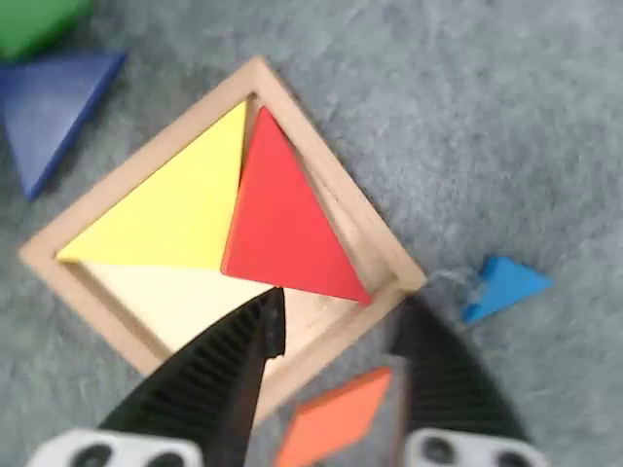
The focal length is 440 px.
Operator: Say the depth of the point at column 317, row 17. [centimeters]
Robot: About 18.9 cm.
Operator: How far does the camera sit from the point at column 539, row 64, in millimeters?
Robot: About 207 mm.
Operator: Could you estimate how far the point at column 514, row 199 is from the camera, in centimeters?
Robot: About 21.7 cm.
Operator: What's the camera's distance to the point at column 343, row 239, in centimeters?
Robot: About 20.4 cm.
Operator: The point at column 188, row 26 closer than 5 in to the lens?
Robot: No.
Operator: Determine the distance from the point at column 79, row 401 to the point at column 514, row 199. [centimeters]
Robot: About 22.6 cm.
